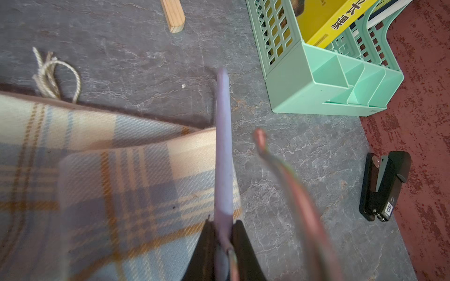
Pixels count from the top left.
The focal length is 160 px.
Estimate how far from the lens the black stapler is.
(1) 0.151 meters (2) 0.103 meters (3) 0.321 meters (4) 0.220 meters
3
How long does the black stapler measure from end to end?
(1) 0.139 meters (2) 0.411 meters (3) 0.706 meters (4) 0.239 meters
1
